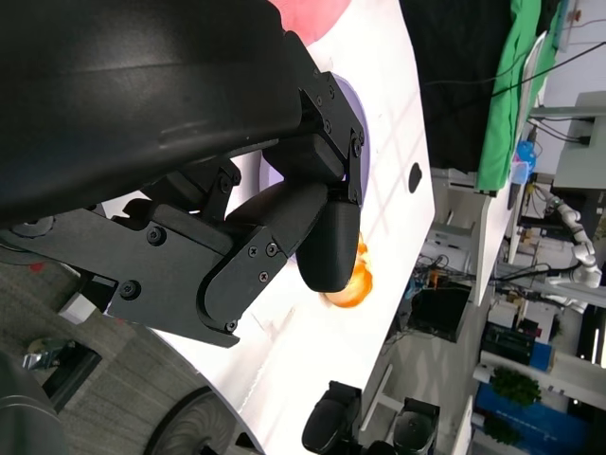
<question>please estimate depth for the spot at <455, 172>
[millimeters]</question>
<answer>1086 mm or so.</answer>
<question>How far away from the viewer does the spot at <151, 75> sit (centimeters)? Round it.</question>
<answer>The camera is 6 cm from the spot at <151, 75>.</answer>
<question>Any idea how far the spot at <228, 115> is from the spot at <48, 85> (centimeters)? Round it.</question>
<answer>Somewhere around 3 cm.</answer>
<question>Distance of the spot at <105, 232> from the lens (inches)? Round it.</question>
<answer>3 in.</answer>
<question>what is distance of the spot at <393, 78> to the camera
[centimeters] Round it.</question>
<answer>Estimated at 56 cm.</answer>
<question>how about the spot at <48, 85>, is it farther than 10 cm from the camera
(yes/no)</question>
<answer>No</answer>
